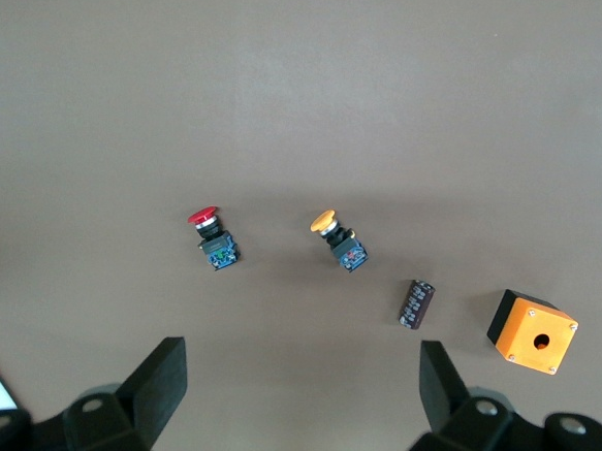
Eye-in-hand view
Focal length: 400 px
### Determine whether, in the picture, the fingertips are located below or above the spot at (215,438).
Above

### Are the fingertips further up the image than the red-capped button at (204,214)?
No

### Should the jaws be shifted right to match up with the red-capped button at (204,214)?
No

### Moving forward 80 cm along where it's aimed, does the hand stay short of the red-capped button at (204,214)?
No

